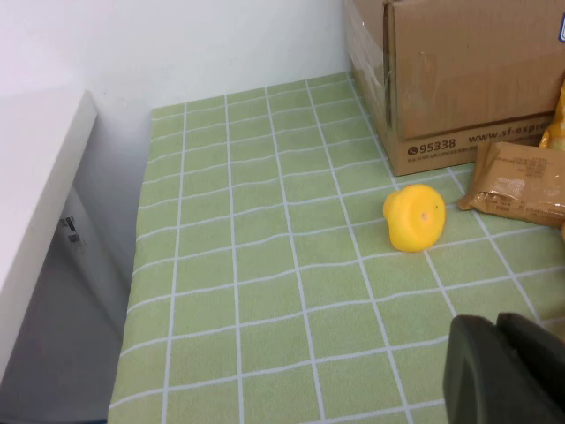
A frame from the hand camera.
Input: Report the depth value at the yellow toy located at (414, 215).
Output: About 38.2 cm.
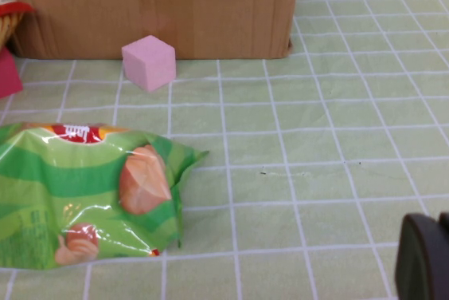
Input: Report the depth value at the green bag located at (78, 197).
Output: About 30.1 cm.
